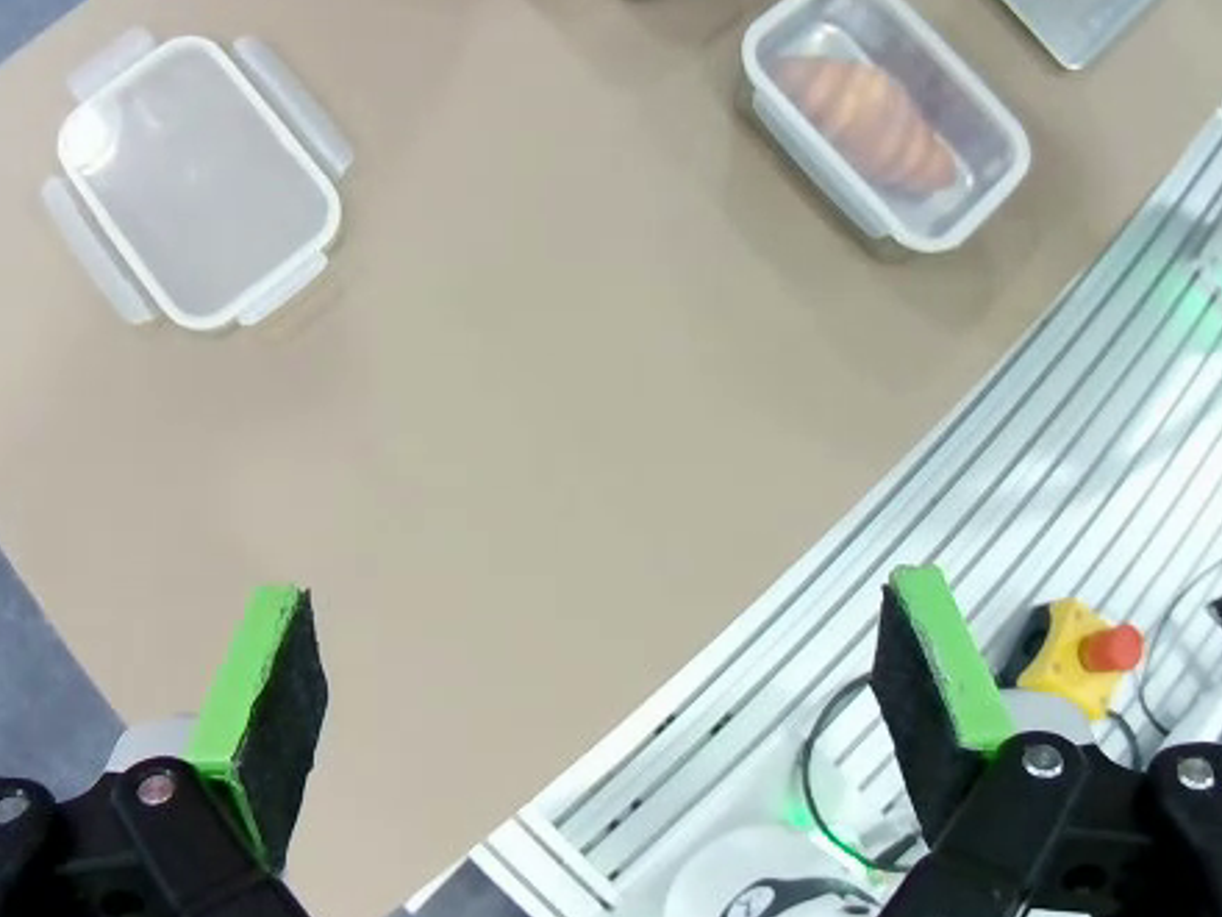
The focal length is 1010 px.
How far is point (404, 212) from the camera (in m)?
0.618
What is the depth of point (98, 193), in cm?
58.6
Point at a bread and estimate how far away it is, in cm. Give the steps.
Location: (867, 115)
Opposite edges: (814, 58), (937, 190)
Size in pixels = sqrt((937 - 814)^2 + (190 - 58)^2) = 180 px
True size ≈ 12.6 cm
Distance = focal length * true size / size in pixels = 1010 * 12.6 / 180 = 70.7 cm
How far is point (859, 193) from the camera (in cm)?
60.2
